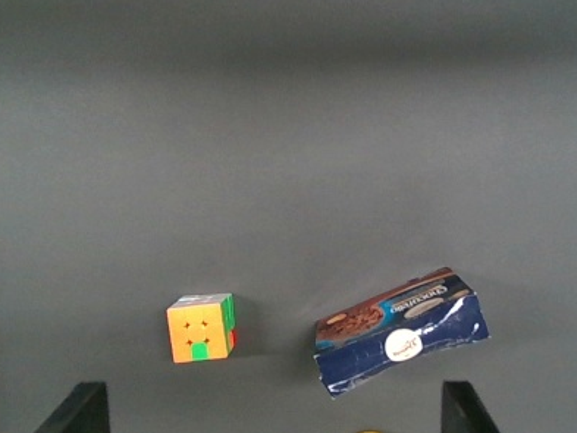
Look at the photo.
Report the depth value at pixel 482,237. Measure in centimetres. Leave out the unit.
61.6
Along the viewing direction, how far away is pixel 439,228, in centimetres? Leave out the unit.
61.7
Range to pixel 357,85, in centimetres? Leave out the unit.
61.0
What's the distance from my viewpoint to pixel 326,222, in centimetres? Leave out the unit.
62.5
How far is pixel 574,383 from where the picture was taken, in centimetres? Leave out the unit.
62.8
